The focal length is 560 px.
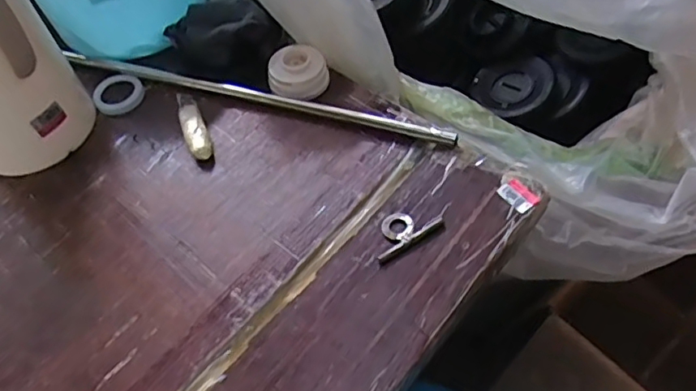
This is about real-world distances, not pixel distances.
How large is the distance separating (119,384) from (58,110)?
0.948 ft

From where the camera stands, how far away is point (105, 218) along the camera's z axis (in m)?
0.550

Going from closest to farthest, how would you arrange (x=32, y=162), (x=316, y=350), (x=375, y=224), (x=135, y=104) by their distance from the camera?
(x=316, y=350), (x=375, y=224), (x=32, y=162), (x=135, y=104)

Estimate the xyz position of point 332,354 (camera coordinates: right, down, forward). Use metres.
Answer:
(-0.013, 0.129, 0.455)

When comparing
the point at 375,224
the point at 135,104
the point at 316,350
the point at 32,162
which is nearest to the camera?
the point at 316,350

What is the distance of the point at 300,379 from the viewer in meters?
0.444

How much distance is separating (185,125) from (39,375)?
280 mm

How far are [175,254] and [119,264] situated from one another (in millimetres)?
52

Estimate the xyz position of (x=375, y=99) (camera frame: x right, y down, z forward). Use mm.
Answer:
(31, -108, 632)

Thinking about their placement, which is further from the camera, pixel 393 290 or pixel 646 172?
pixel 646 172

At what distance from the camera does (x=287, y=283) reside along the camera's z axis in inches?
19.72

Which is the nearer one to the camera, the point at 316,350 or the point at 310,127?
the point at 316,350

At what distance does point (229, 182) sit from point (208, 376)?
197 millimetres

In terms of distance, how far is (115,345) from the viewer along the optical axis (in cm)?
47.7

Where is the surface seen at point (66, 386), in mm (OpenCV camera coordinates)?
(-231, 157, 460)

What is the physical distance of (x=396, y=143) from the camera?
0.589 metres

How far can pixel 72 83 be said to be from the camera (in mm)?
608

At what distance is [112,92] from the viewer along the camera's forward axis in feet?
2.145

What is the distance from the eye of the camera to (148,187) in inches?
22.54

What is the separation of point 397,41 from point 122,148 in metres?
0.420

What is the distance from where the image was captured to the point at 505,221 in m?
0.518

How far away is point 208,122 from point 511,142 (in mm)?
330
